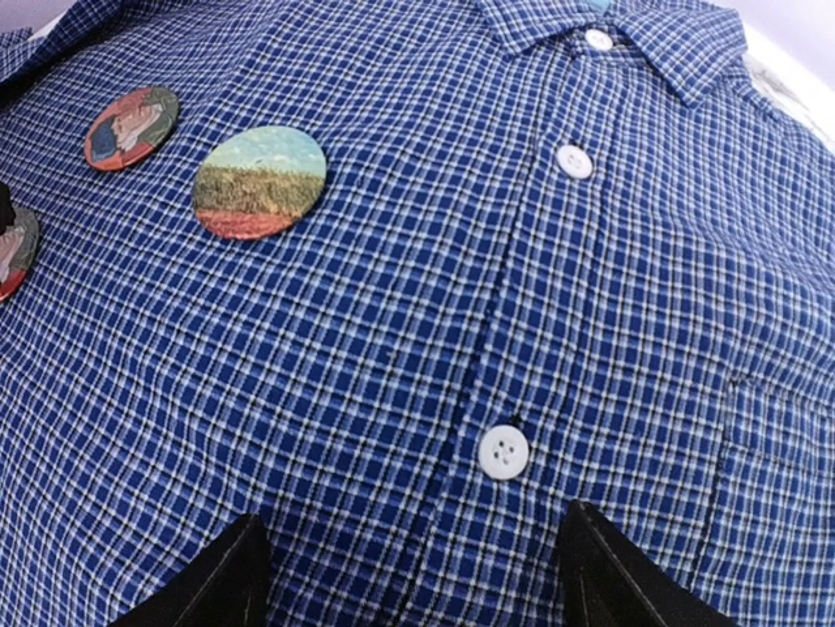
How far ahead, along the approach direction, is the orange-rimmed badge seen at (137, 123) from the gripper fingers?
(a) 19.7 cm
(b) 10.1 cm
(c) 75.3 cm
(d) 38.5 cm
-> (b)
Compared with the jaws, is the collar seen at (688, 39) on the left or the right?
(a) right
(b) left
-> (a)
Measured only along the gripper's pointing direction, how far away from the fingertips is the garment seen at (311, 378)?
(a) 1.4 cm
(b) 2.9 cm
-> (b)
